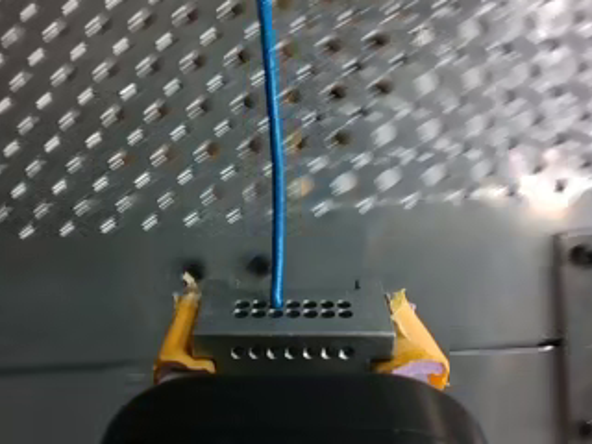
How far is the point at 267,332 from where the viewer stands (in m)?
0.112

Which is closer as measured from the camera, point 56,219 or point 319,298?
point 319,298

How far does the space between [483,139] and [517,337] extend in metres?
0.089

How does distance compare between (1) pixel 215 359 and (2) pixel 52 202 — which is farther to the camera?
(2) pixel 52 202

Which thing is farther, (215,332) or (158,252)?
(158,252)

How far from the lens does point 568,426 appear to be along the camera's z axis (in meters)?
0.252

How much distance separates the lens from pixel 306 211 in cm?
25.0

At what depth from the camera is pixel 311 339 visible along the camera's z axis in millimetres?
111

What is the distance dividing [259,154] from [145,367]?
0.379 ft

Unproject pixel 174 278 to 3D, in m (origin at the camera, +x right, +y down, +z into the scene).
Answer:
(-0.057, 0.026, 0.258)

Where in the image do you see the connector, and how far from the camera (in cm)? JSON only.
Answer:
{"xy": [295, 324], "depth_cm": 11.4}

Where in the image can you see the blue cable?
(276, 167)

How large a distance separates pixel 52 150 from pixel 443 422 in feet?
0.756

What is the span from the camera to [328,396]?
7.9cm

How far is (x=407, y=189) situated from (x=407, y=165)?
10 millimetres

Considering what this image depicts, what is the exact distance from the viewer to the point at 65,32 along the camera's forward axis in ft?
0.817

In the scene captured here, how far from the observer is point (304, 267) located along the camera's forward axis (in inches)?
9.96

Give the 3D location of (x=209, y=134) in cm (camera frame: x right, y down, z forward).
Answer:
(-3.9, -3.9, 25.0)

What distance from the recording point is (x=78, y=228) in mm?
259
